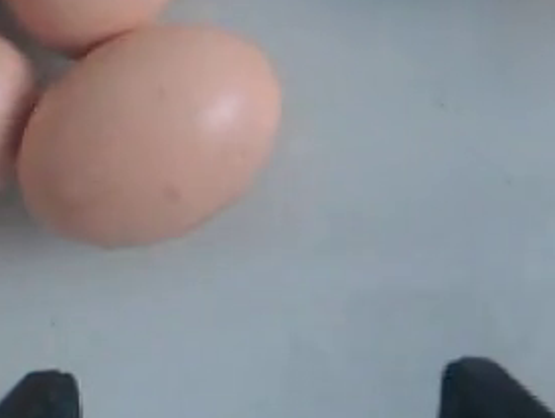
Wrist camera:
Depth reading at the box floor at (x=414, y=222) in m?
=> 0.233 m
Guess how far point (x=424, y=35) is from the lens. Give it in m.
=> 0.239 m
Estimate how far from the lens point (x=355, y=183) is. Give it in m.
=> 0.236 m
